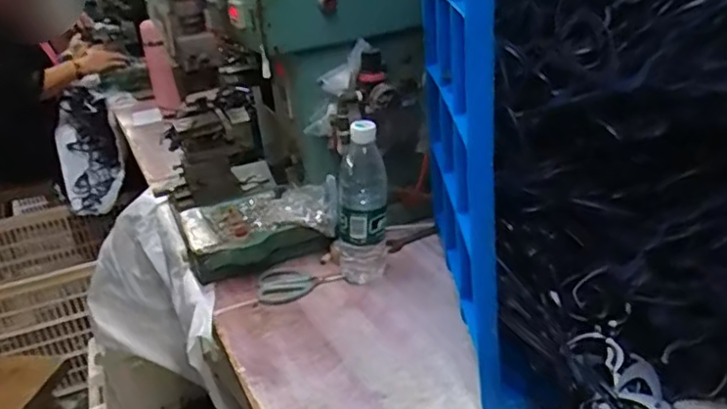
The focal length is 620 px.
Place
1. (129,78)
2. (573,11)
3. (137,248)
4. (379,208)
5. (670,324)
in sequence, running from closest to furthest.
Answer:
1. (670,324)
2. (573,11)
3. (379,208)
4. (137,248)
5. (129,78)

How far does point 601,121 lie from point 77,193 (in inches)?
69.06

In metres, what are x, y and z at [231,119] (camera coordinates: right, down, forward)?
(-0.220, -0.140, 1.021)

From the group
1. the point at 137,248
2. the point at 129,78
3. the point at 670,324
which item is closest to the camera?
the point at 670,324

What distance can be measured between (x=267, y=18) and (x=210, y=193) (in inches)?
15.39

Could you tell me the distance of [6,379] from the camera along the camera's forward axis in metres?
1.126

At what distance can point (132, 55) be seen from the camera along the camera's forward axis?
2.220m

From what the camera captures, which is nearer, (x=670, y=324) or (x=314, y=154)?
(x=670, y=324)

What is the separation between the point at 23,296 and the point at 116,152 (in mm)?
529

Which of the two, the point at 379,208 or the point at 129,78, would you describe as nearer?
the point at 379,208

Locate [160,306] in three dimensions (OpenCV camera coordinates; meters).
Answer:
(-0.417, 0.210, 1.266)

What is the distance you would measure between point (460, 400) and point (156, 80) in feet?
4.952

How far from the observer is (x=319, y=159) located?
3.038 ft

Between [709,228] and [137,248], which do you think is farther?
[137,248]

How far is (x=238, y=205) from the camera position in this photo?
0.974 meters

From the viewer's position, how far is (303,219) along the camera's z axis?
0.907 metres

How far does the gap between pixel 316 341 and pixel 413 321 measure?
0.126 metres

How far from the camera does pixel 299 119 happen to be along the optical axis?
0.918 m

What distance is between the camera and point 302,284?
0.883 metres

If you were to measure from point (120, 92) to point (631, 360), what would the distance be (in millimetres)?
1748

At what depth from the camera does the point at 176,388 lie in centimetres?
163.3

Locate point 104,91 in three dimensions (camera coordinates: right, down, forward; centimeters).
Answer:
(-82.7, -36.0, 196.2)

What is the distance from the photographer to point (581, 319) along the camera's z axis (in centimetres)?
62.1
